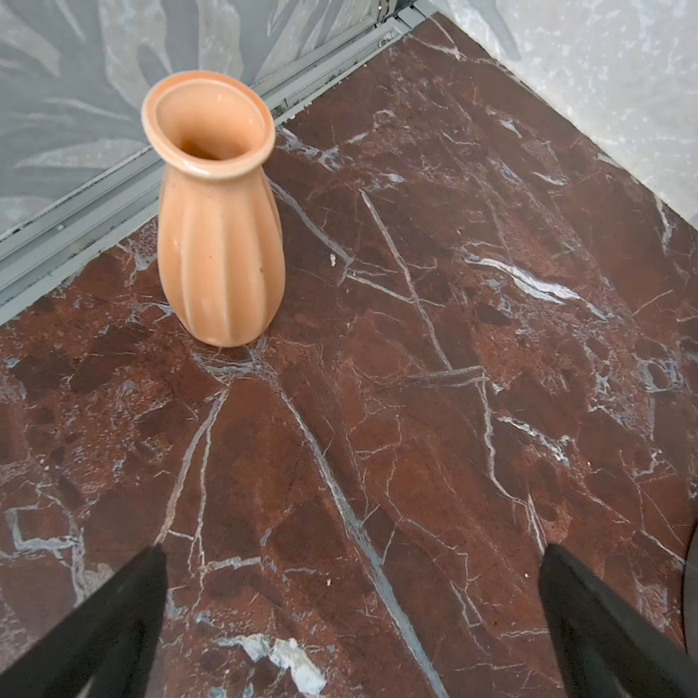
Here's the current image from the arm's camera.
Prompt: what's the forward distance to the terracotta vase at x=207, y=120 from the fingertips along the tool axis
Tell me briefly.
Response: Close to 3.5 inches.

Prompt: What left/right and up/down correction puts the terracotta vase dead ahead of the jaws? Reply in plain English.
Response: 1.8 inches left and 3.6 inches up to line up with the terracotta vase.

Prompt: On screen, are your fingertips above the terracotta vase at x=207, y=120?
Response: No.

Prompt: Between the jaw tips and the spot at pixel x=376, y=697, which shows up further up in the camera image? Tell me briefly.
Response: The jaw tips are further up in the camera image.

